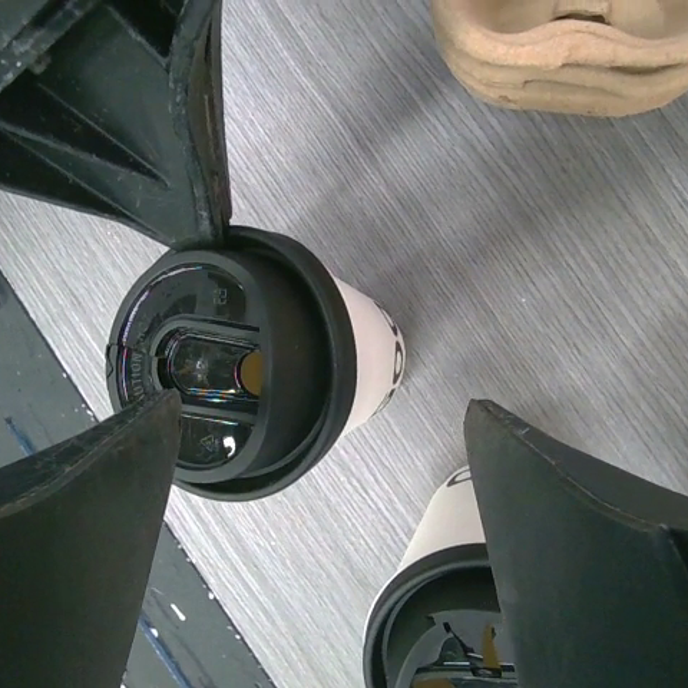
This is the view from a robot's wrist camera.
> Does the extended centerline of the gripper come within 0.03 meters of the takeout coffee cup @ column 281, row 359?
yep
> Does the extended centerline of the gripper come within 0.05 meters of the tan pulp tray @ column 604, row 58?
nope
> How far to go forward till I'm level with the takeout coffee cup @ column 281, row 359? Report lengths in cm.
1.2 centimeters
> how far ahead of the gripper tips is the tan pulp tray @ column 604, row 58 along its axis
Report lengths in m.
0.096 meters
